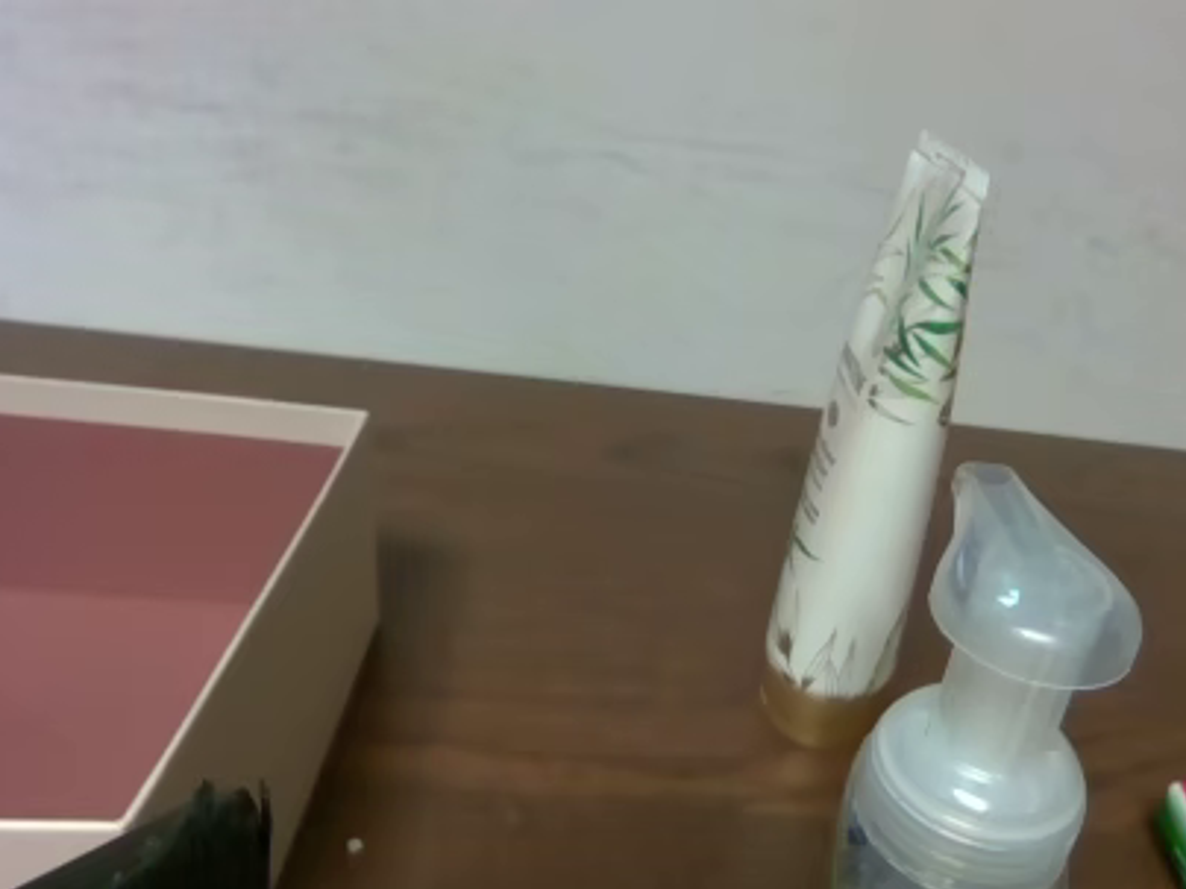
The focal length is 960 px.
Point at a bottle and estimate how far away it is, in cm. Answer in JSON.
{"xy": [961, 811], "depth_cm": 16.6}
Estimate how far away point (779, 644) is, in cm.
34.5
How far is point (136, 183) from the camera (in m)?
0.535
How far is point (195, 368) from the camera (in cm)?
55.7
